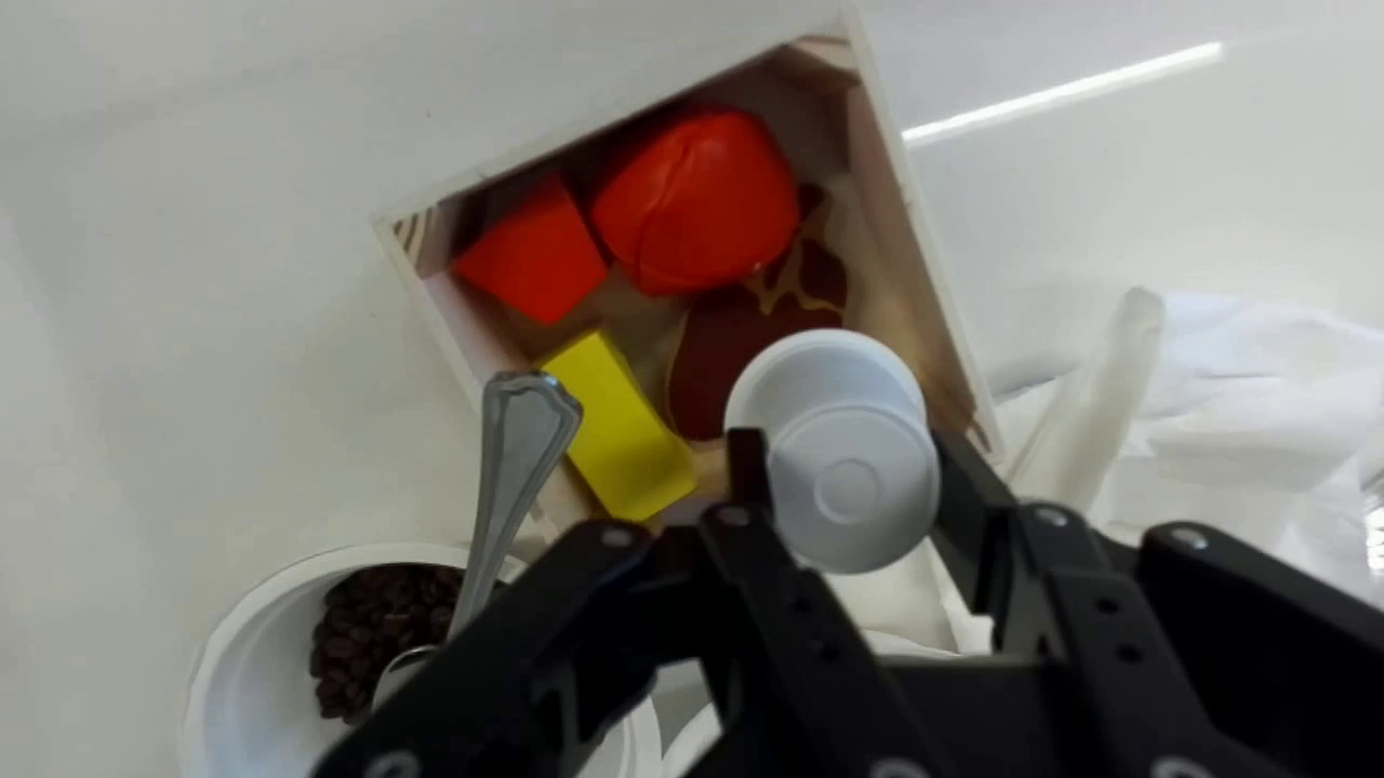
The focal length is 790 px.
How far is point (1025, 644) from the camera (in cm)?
11.1
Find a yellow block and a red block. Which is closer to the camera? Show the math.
Yellow block: at (615, 427), depth ~ 24.8 cm
Red block: at (537, 258), depth ~ 22.2 cm
Depths: 22.2 < 24.8
Answer: red block
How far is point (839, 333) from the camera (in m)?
0.184
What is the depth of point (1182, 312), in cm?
22.7
